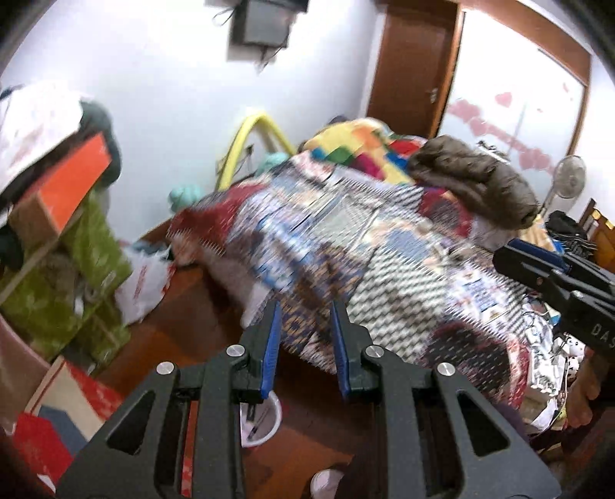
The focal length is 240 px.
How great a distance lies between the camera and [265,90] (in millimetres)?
1235

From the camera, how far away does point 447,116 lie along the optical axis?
1.720 metres

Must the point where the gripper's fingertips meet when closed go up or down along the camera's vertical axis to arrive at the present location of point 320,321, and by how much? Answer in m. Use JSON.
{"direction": "down", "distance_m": 0.120}

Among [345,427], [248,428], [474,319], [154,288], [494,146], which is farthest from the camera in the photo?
[494,146]

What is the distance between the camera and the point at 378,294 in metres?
0.455

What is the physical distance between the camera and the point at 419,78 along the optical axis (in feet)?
6.753

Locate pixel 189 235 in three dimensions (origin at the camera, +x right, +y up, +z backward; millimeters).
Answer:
(-309, 33, -560)

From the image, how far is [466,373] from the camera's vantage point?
36.9 centimetres

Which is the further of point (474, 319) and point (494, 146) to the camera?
point (494, 146)

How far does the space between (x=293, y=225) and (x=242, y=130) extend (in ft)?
3.301

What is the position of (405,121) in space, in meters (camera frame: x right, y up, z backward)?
(1.229, 1.587, -2.490)

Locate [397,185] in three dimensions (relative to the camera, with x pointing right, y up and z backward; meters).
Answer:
(0.326, 0.227, -0.798)

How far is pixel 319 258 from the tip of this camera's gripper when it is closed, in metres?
0.360

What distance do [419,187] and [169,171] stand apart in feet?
3.662

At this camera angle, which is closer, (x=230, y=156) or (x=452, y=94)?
(x=230, y=156)

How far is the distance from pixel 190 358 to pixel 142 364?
20.3 cm

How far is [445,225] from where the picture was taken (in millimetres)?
705

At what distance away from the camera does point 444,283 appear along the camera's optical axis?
47.4 centimetres

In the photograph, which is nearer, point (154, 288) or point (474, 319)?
point (474, 319)

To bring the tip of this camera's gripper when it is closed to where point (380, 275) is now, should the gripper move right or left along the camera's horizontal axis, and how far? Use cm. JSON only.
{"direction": "right", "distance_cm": 15.0}

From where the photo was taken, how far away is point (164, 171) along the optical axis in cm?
95.0

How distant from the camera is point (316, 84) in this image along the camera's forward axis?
5.368 feet

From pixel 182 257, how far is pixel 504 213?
100.9 cm

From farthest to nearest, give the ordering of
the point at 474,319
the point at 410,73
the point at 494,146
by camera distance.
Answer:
the point at 410,73 → the point at 494,146 → the point at 474,319

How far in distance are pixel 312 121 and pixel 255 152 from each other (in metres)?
0.738

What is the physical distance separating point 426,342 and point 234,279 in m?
0.455

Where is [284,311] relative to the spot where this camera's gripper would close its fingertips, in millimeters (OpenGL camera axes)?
(-49, -99, -349)
